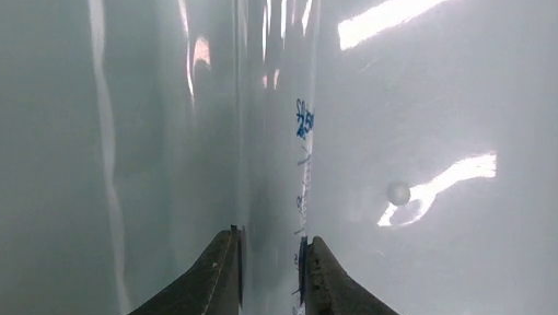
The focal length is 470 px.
The surface at <336, 149> sits 6.6 inches from the camera.
Relative to the camera, the surface at <219, 140> sits at a depth of 6.6 inches.
From the lens, the surface at <407, 14> is about 6.2 inches away.
The camera is separated from the surface at <232, 98> by 6.5 inches.
